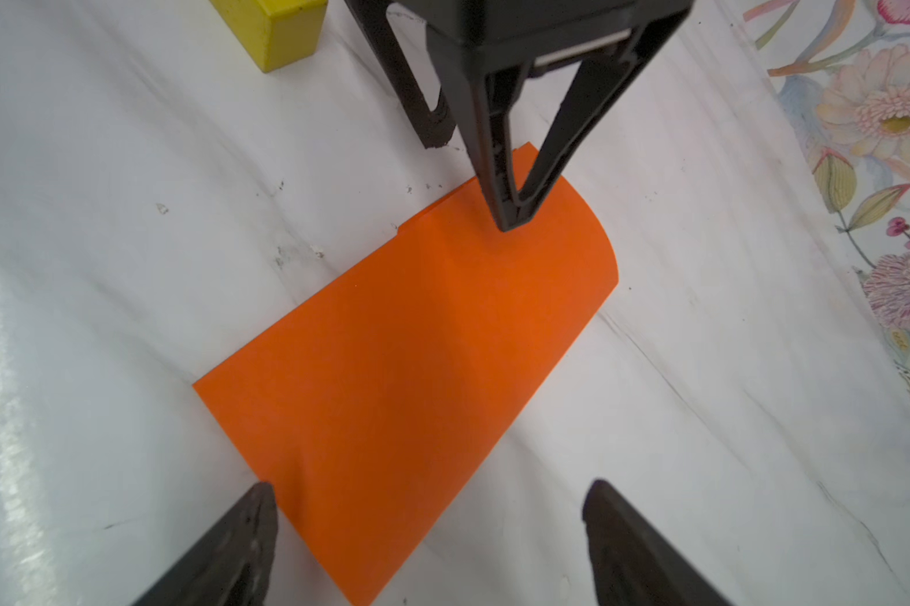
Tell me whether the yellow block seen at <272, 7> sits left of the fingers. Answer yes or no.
Yes.

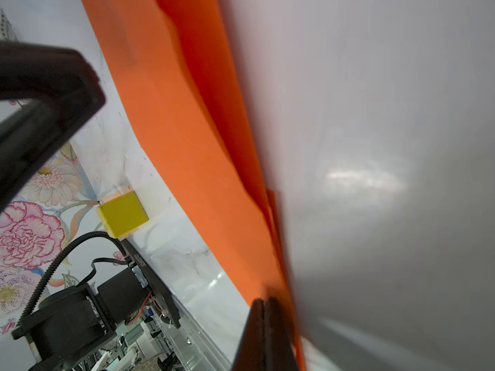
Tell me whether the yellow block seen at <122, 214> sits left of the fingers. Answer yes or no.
Yes.

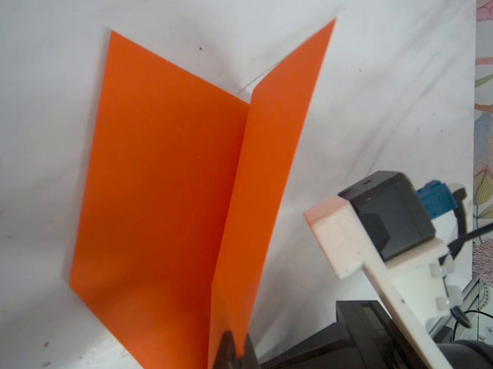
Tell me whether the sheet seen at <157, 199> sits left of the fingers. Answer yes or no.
Yes.

